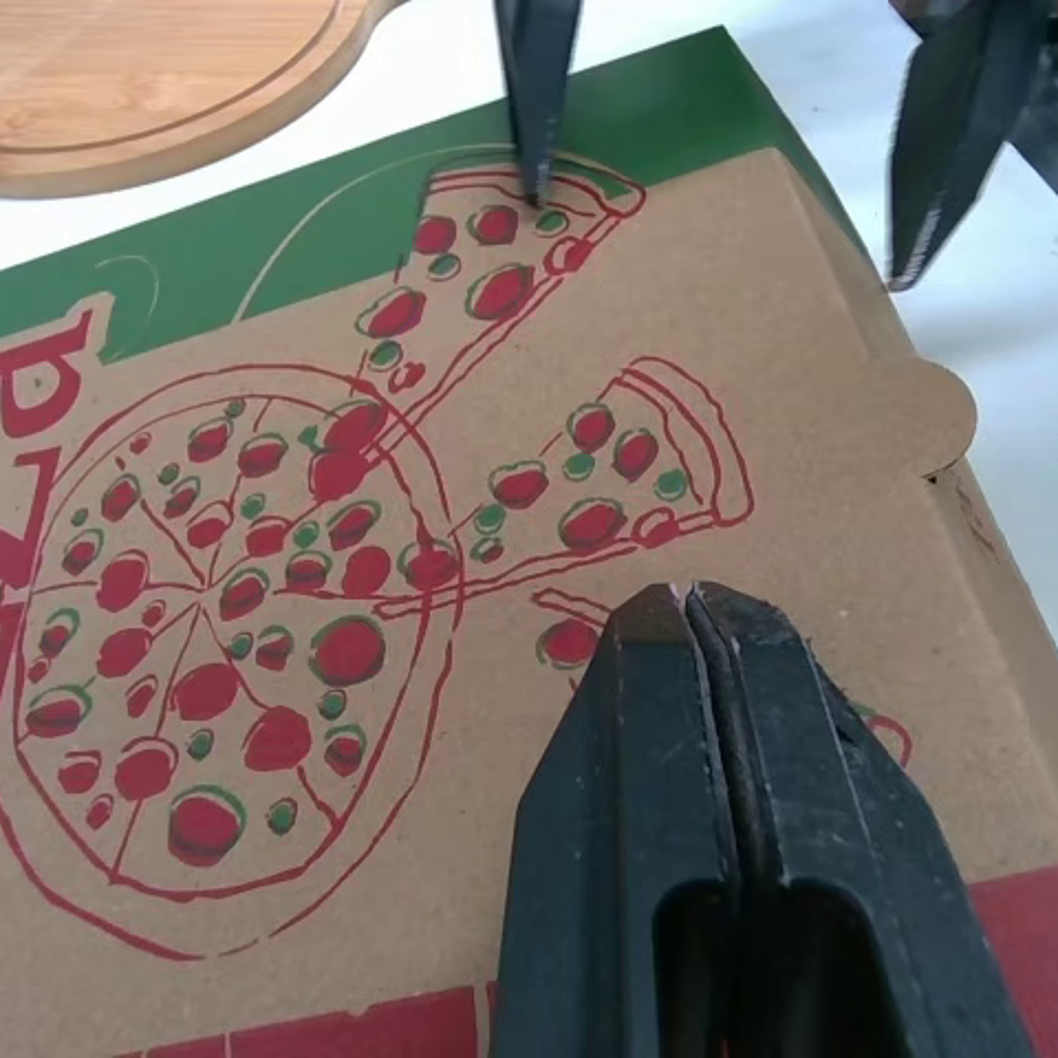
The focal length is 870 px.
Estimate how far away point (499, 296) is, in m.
0.148
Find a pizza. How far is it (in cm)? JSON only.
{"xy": [221, 717], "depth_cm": 12.0}
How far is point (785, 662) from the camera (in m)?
0.080
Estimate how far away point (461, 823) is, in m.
0.103
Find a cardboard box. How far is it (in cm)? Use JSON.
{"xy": [294, 472], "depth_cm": 14.0}
